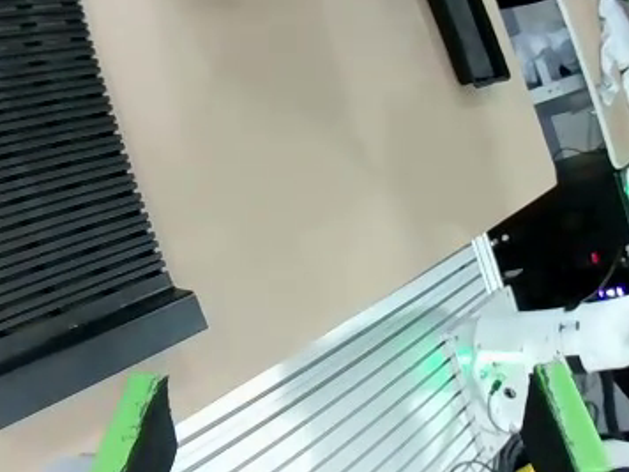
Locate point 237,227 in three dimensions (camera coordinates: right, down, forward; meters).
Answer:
(-0.068, -0.008, 0.567)

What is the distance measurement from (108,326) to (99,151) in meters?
0.131

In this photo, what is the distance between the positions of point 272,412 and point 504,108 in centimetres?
61.8

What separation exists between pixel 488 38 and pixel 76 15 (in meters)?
0.710

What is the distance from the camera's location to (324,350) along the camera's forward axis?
0.816 metres

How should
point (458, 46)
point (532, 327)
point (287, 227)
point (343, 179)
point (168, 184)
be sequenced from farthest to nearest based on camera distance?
point (532, 327)
point (458, 46)
point (343, 179)
point (287, 227)
point (168, 184)

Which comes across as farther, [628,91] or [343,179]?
[628,91]

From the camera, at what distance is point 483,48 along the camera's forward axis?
3.196ft

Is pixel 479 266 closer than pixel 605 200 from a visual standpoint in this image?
Yes

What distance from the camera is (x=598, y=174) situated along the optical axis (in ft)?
6.432

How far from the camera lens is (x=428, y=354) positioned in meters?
0.971

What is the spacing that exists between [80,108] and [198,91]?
0.457 ft

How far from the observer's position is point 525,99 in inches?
42.70

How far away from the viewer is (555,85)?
6.394ft

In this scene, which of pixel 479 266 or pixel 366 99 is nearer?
pixel 366 99

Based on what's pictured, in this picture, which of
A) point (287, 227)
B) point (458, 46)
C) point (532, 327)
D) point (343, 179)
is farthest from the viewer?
point (532, 327)

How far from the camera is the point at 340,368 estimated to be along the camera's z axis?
83.0 centimetres

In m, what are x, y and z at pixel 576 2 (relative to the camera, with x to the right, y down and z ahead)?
(0.849, -0.755, 1.867)

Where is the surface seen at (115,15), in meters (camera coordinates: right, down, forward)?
(-0.174, -0.188, 0.514)

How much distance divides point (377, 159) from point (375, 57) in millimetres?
141

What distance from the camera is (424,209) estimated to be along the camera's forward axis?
782 millimetres

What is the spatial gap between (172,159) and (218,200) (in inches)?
2.17

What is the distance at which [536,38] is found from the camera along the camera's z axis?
87.38 inches
